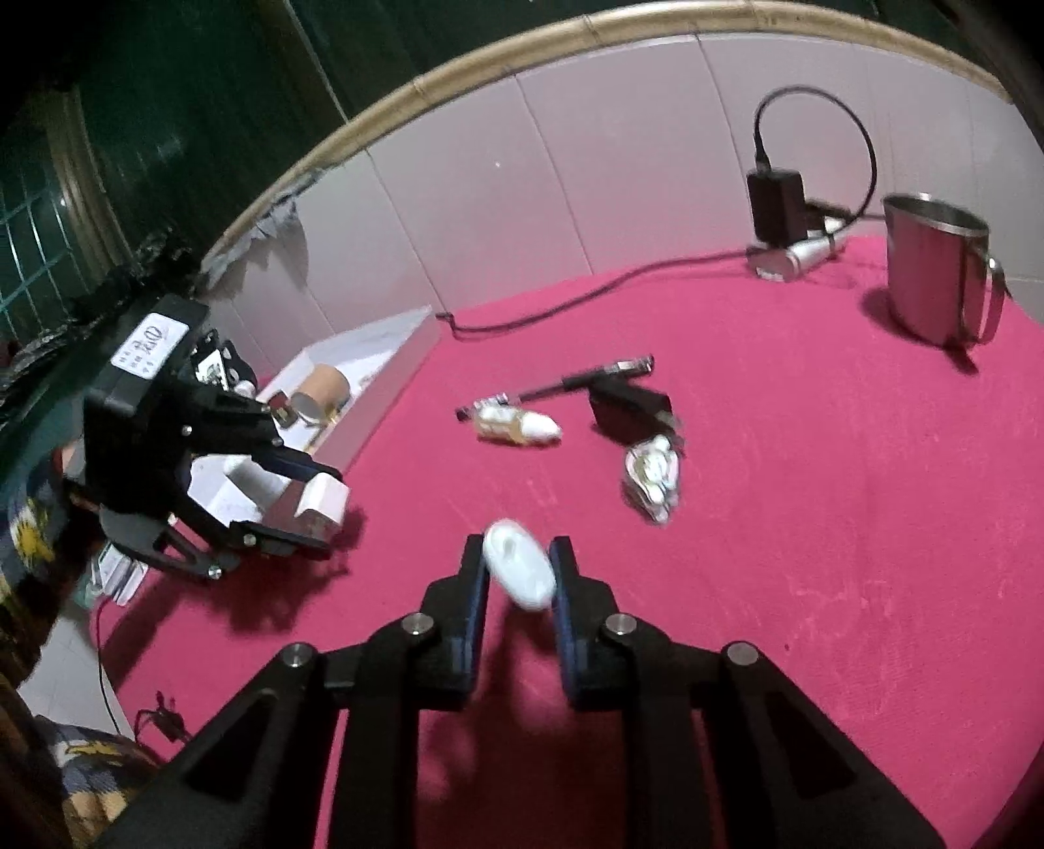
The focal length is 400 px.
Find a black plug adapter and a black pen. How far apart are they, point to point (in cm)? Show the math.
Black plug adapter: at (777, 192), depth ~ 22.8 cm
Black pen: at (625, 366), depth ~ 25.5 cm
Difference across the image ~ 20.5 cm
Depth difference = 25.5 - 22.8 = 2.7 cm
Straight-line distance = sqrt(difference across the image**2 + depth difference**2) = sqrt(20.5**2 + 2.7**2) = 20.7 cm
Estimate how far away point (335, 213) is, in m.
0.43
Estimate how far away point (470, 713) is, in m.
0.14
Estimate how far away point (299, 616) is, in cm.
20.9
